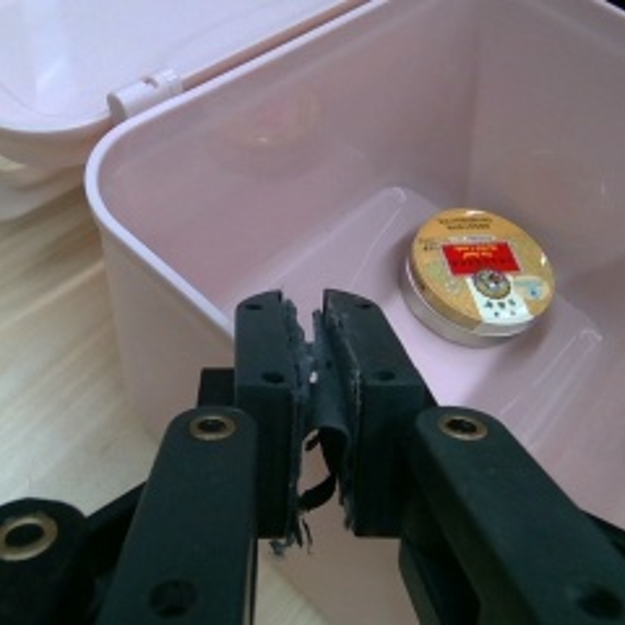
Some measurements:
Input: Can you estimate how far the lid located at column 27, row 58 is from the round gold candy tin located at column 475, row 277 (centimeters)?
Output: about 21.5 centimeters
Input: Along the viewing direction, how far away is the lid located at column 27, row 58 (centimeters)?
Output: about 21.7 centimeters
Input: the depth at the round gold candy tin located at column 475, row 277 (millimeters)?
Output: about 268 millimeters
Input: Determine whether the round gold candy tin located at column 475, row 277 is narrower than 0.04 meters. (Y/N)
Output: N
